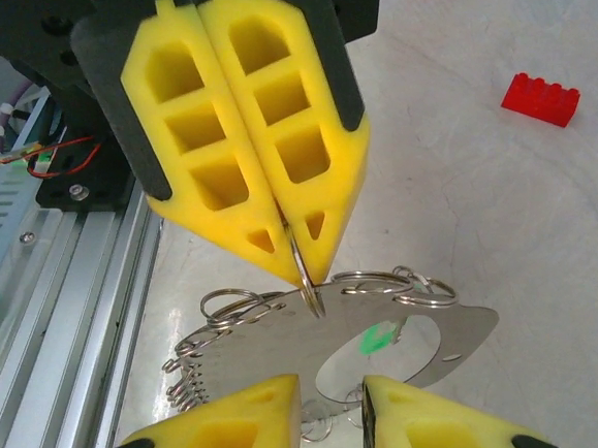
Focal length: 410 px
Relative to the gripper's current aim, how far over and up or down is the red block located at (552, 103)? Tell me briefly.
20.9 cm to the right and 2.4 cm up.
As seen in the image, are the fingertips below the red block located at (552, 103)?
Yes.
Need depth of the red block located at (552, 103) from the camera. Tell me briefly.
The camera is 37.7 cm from the red block located at (552, 103).
